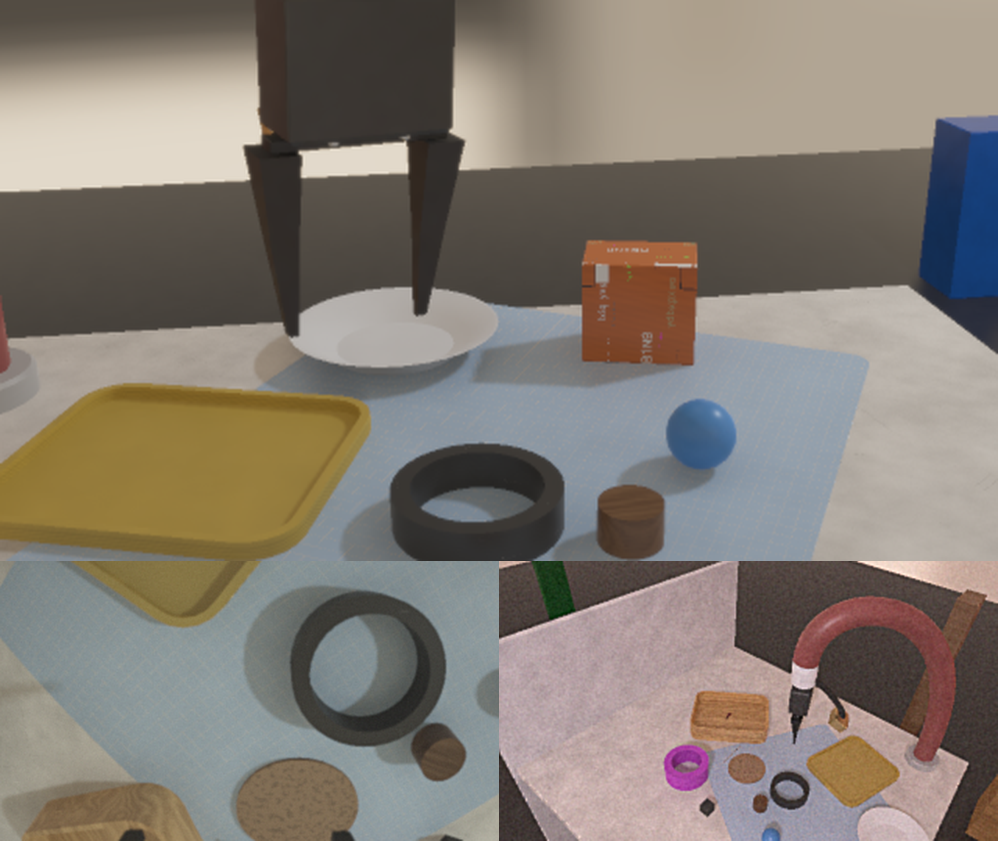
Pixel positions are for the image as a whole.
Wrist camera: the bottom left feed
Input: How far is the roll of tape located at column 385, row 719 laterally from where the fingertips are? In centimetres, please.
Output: That's 9.1 centimetres to the right.
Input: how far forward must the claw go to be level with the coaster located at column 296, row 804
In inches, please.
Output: The coaster located at column 296, row 804: 5.1 inches.
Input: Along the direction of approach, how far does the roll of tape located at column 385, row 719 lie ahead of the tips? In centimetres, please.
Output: Looks like 12.3 centimetres.
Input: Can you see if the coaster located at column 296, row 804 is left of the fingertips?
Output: Nope
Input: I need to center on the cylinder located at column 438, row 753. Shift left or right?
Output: Looks like right.
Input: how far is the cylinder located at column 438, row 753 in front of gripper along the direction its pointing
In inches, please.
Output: About 4.3 inches along the axis.
